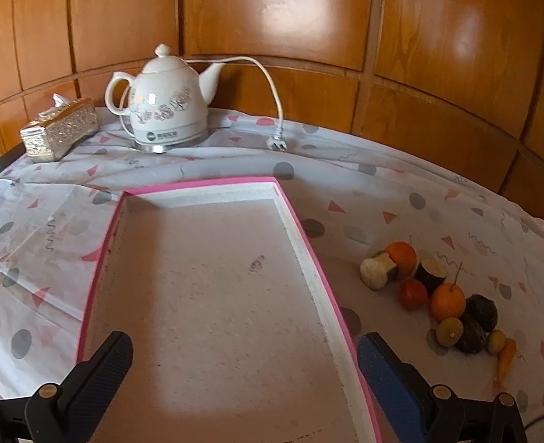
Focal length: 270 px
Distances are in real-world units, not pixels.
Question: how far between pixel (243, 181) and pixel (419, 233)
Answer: 24.5 centimeters

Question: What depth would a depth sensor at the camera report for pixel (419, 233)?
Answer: 33.3 centimeters

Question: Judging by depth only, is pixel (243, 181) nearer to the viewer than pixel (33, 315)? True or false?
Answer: false

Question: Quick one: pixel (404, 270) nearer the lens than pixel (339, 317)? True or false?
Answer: false

